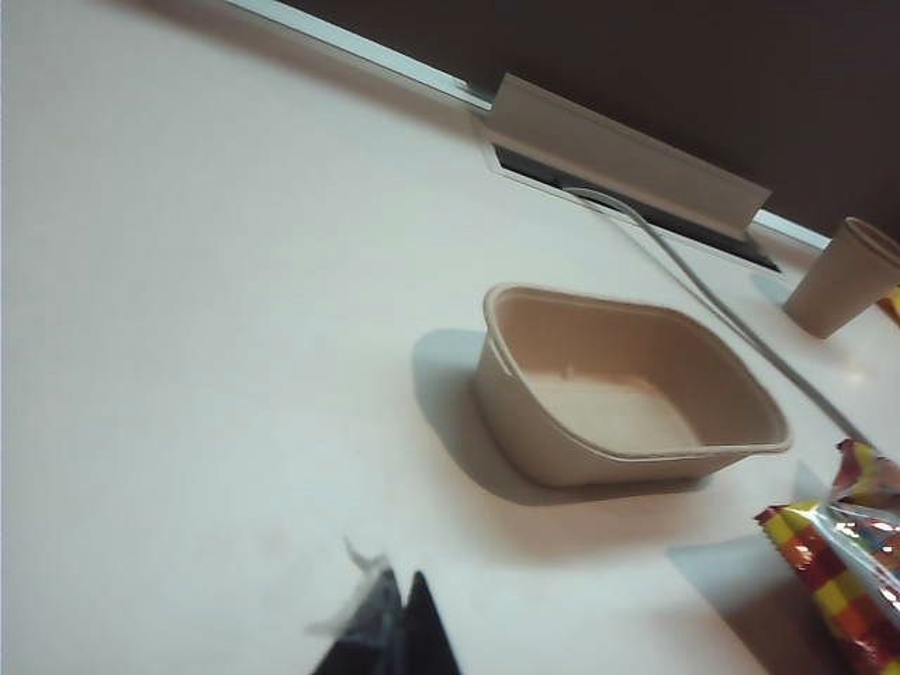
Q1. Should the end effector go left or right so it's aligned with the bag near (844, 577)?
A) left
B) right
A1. B

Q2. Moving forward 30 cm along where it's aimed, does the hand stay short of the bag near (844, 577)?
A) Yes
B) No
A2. B

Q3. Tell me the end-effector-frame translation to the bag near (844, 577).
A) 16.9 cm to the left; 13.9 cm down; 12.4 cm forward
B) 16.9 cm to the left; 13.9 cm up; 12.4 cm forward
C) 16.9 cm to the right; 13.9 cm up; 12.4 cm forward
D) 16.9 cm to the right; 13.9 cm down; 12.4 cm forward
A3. D

